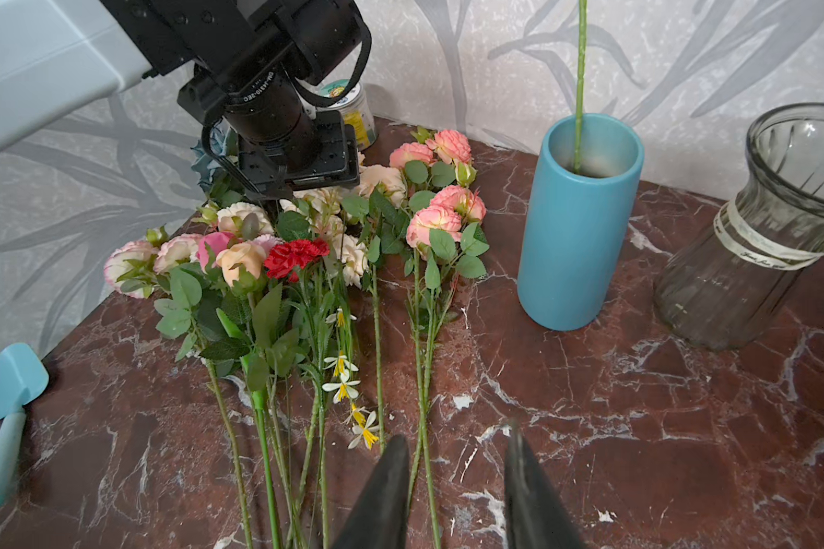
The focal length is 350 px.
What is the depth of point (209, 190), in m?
0.542
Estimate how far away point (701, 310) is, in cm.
33.5
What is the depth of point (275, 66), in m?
0.253
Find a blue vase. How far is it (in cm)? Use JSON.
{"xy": [579, 207], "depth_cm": 25.6}
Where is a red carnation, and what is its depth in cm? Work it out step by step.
Position in the image: (294, 253)
Edges: (271, 277), (311, 241)
Size in pixels = √((311 − 271)² + (277 − 241)²) = 54 px
True size ≈ 6.5 cm
Distance = focal length × true size ÷ size in pixels = 350 × 6.5 ÷ 54 = 42.1 cm
